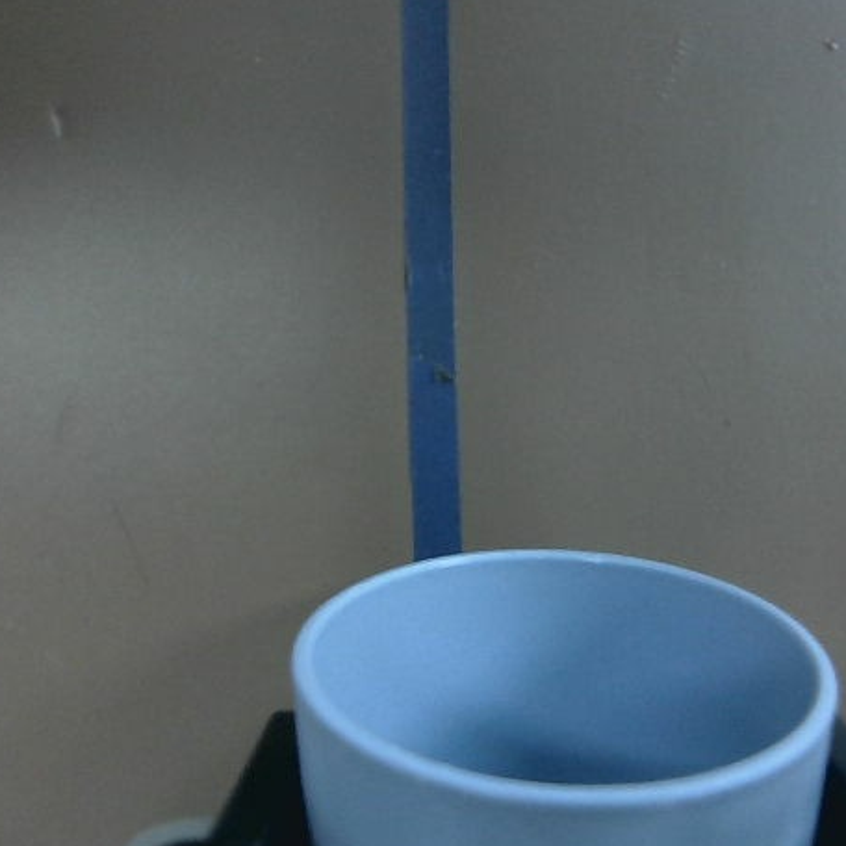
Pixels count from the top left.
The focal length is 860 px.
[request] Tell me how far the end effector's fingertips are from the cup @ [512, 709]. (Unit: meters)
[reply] 0.008
